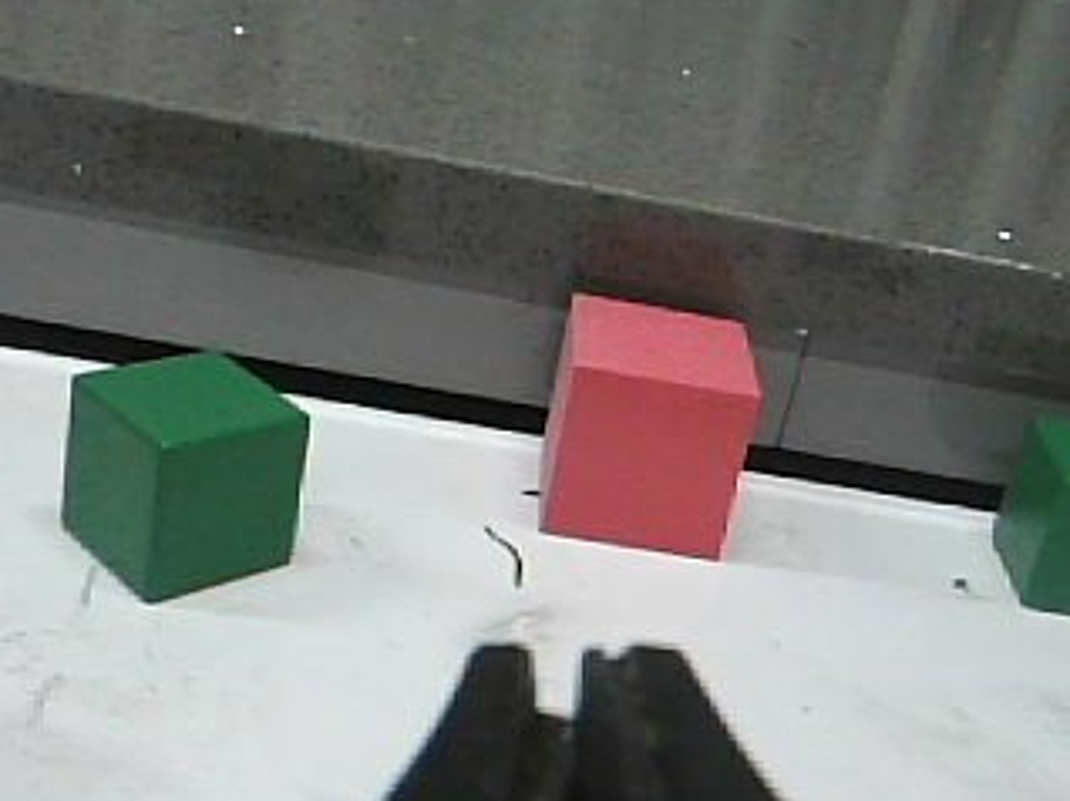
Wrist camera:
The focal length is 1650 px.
Operator: Can you tell how far the green cube at column 183, row 462 is from the camera? I need it in centimetres. Number only.
Robot: 43.6
Operator: Can the hand, opened 14 centimetres, get around the green cube at column 183, row 462? Return a boolean.
Robot: True
